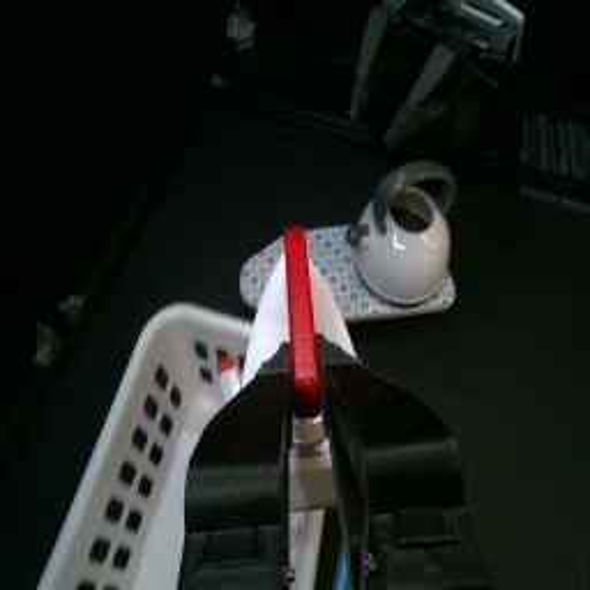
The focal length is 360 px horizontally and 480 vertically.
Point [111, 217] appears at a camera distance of 0.50 m.
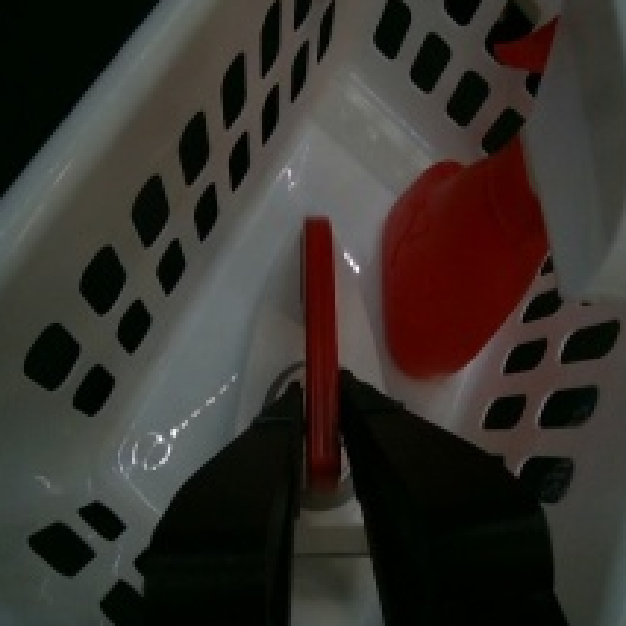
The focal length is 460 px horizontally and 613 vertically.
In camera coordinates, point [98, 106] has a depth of 0.13 m.
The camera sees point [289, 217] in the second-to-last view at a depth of 0.53 m.
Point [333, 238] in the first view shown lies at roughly 0.50 m from the camera.
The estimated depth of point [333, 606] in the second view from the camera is 0.22 m.
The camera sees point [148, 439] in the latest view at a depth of 0.21 m.
